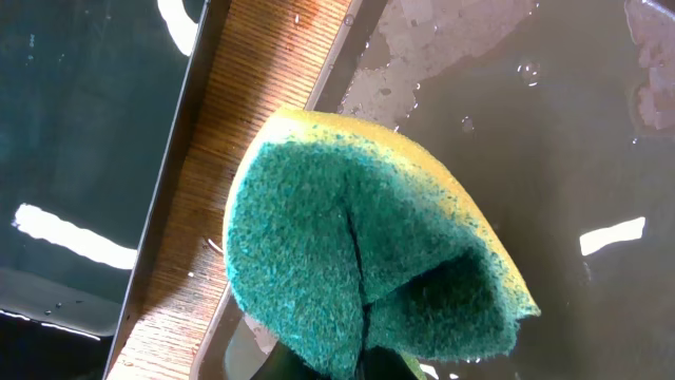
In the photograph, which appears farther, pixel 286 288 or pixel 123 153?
pixel 123 153

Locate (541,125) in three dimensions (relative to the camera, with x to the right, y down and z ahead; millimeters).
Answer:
(95, -31, 158)

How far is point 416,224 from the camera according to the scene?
0.222ft

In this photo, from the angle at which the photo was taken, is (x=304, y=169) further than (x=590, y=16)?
No

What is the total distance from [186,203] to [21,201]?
0.075 meters

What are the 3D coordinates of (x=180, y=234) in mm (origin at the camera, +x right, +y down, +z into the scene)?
(-77, 21, 167)

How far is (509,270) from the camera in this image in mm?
69

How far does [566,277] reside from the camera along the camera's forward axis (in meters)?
0.177

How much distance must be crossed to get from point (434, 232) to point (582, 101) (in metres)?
0.138

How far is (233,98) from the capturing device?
6.04 inches

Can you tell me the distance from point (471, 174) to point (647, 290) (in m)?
0.119

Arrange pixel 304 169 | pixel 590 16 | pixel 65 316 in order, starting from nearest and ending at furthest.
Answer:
pixel 304 169 → pixel 590 16 → pixel 65 316

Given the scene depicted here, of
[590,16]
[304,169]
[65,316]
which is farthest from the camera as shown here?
[65,316]

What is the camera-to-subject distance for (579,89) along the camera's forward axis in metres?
0.155

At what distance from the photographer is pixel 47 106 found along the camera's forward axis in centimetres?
14.9

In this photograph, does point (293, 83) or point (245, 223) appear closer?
point (245, 223)

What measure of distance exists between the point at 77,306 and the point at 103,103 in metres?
0.103

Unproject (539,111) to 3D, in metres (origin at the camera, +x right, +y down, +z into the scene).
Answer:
(0.093, -0.037, 0.157)

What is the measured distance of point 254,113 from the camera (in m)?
0.155

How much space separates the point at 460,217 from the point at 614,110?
144mm

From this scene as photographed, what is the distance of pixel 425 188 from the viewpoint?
67 millimetres

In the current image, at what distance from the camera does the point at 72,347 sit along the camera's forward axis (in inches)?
6.57

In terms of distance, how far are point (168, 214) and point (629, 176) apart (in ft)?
0.738
